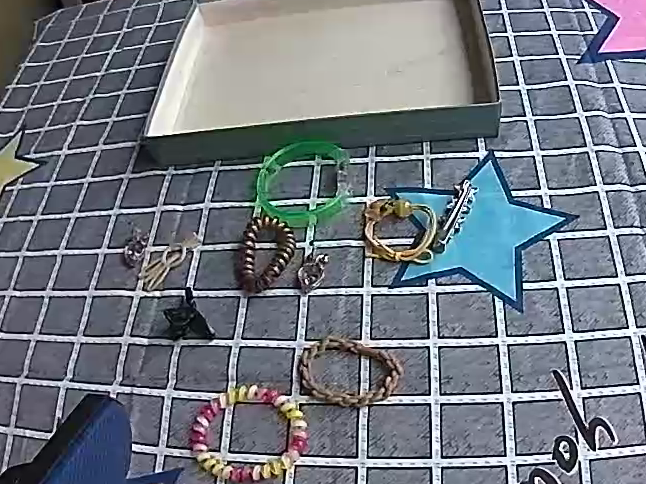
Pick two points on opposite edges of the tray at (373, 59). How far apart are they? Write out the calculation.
Actual span ≈ 30.8 cm
Edges: (161, 81), (491, 51)
Span in pixels = √((491 − 161)² + (81 − 51)²) = 331 px
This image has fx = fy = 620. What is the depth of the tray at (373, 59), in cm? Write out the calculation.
Distance = focal length × actual span / span in pixels = 620 × 30.8 / 331 = 57.7 cm
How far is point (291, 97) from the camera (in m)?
0.535
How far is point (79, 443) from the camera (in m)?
0.088
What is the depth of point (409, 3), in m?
0.606
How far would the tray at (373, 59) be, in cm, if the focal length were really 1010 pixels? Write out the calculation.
Distance = focal length × actual span / span in pixels = 1010 × 30.8 / 331 = 94.0 cm
